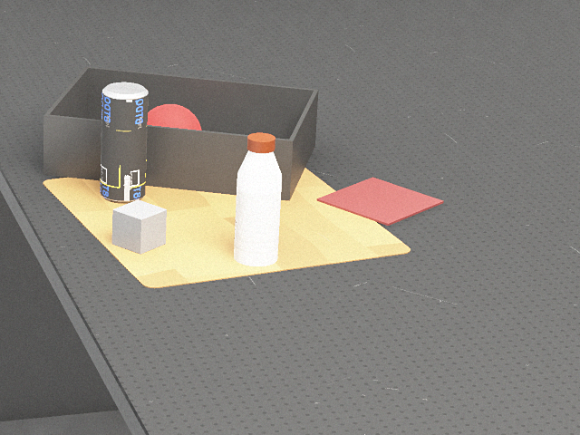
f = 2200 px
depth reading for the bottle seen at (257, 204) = 2.38 m
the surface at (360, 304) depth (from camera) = 2.33 m
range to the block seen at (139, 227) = 2.41 m
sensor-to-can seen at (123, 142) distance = 2.53 m
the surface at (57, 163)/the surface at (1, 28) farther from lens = The surface at (1, 28)
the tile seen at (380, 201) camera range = 2.61 m
